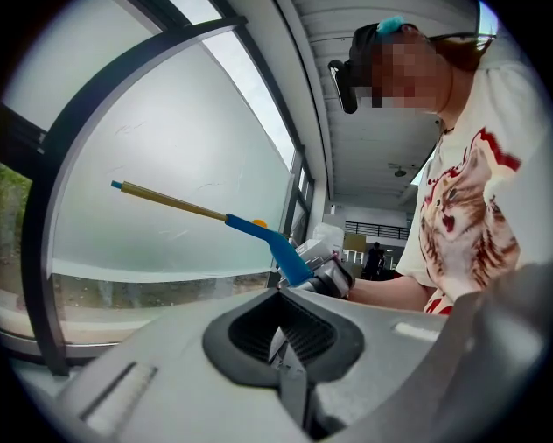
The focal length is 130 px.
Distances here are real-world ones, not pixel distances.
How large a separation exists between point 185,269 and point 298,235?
167.5 centimetres

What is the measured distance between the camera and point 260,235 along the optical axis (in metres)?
0.179

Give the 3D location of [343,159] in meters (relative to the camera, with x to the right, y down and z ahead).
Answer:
(1.201, -1.111, 2.100)

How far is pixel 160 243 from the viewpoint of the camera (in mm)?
455

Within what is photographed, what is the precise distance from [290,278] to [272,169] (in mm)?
1139

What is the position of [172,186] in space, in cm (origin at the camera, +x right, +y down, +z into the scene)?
(-44.6, -15.0, 47.2)

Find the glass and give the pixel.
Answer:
(171,156)

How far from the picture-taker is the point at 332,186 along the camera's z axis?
2.619m

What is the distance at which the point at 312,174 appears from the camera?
7.690 feet

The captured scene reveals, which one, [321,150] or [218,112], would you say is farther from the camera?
[321,150]

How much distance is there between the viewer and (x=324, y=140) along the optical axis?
63.43 inches

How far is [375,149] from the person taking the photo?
5.343 ft

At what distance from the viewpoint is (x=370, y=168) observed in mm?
2042

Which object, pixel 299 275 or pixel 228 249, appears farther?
pixel 228 249

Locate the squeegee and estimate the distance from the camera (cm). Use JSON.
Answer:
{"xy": [275, 242], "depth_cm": 17.9}

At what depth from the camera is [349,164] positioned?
2144mm

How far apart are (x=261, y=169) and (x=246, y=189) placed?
0.241 metres

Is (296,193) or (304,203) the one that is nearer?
(296,193)
